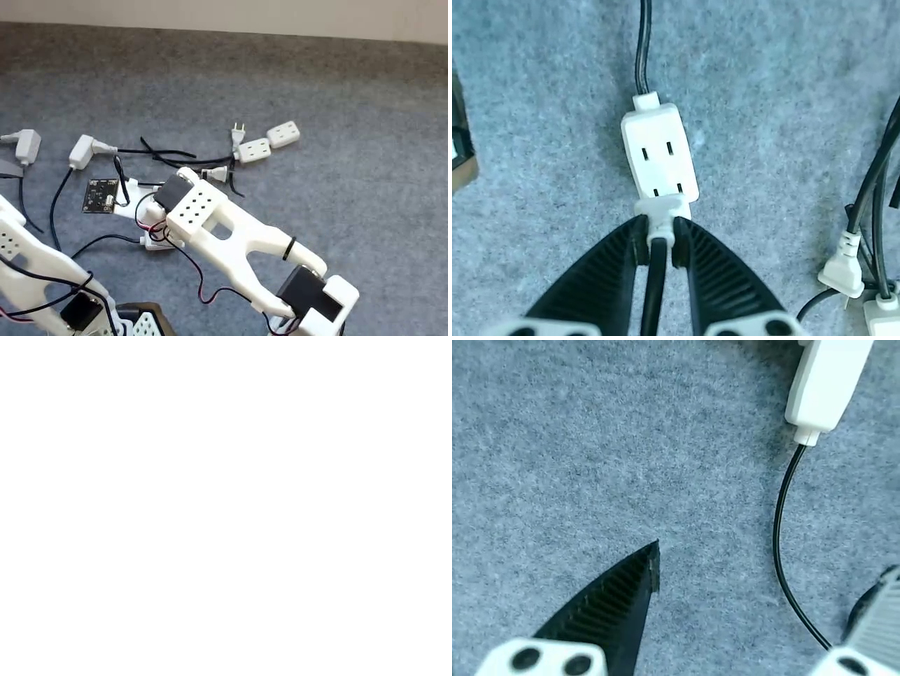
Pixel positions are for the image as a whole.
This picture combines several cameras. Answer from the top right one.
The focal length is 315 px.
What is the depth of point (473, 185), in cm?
16.1
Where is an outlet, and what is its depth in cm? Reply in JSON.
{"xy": [660, 158], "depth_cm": 14.9}
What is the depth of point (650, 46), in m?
0.15
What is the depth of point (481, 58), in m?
0.14
